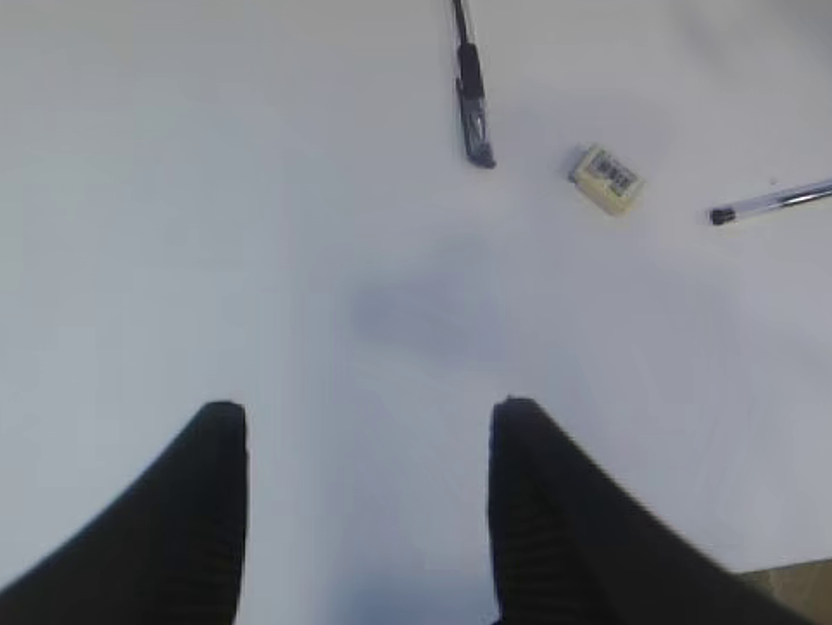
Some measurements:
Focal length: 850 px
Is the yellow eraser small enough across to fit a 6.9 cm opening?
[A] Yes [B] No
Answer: [A] Yes
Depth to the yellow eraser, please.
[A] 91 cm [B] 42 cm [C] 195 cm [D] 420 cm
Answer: [B] 42 cm
